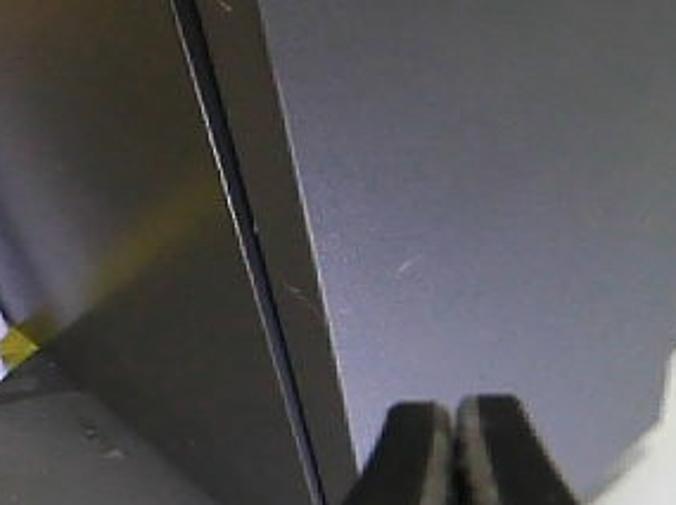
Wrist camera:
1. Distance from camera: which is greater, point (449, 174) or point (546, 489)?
Point (449, 174).
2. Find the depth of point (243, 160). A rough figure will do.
63 centimeters.
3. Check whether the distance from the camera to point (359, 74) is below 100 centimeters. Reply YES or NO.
YES.
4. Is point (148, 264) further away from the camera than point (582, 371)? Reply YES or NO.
NO.
